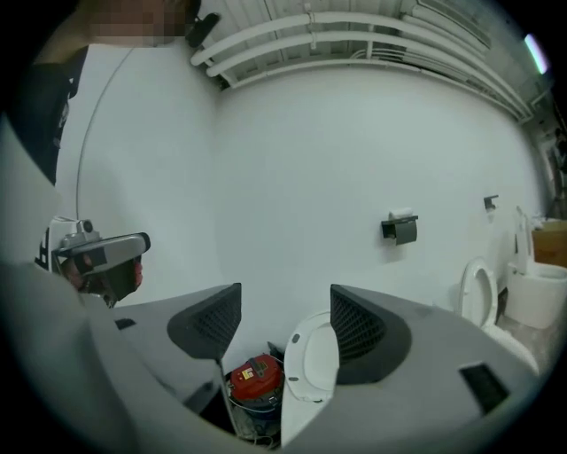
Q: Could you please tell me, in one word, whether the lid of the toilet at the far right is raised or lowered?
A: Raised
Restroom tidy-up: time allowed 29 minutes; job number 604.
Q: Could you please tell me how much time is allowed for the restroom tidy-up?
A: 29 minutes
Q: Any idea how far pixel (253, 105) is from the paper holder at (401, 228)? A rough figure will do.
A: approx 147 centimetres
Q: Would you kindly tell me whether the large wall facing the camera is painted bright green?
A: No, it's white.
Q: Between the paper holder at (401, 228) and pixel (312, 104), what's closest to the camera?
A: It looks like the paper holder at (401, 228) is nearer.
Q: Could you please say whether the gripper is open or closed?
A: The gripper is open, with a gap between its two jaws.
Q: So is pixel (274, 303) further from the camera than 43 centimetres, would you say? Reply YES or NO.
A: YES
